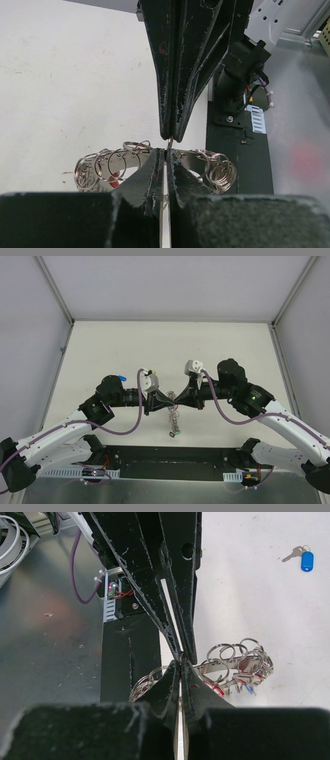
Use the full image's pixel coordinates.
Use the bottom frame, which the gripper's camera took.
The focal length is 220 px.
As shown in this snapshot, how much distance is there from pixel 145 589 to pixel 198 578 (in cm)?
37.1

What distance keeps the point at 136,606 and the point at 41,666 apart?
24.9 centimetres

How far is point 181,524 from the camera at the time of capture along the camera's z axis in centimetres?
12.1

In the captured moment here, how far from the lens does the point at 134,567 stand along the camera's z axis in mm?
131

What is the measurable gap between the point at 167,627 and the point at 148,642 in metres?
0.31

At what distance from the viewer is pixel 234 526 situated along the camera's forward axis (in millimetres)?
516

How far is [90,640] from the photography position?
501 mm

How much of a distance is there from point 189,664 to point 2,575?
0.70 metres

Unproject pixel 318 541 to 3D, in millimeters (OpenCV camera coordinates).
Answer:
(322, -199, 440)

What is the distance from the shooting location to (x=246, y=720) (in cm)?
3.1

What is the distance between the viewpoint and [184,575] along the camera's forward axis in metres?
0.14

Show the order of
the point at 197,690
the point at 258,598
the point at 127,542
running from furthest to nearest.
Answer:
the point at 258,598 → the point at 127,542 → the point at 197,690

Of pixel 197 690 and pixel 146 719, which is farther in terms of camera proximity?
pixel 197 690

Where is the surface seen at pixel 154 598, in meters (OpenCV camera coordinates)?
(-0.007, -0.023, 0.141)

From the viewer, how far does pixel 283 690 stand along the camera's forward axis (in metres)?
0.35

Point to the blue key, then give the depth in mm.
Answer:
(304, 558), 430 mm

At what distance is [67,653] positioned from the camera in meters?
0.50

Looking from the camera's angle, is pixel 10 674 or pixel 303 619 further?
pixel 10 674
